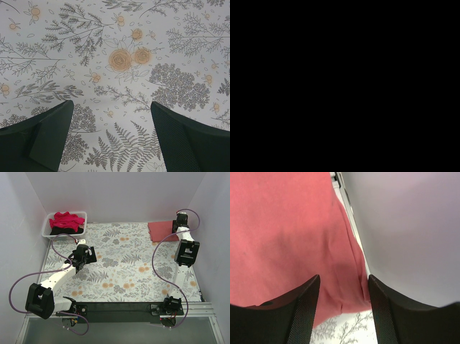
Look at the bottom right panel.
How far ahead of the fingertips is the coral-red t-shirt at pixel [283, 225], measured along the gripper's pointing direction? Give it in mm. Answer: 56 millimeters
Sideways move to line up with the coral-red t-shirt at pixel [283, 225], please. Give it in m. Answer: left by 0.071 meters
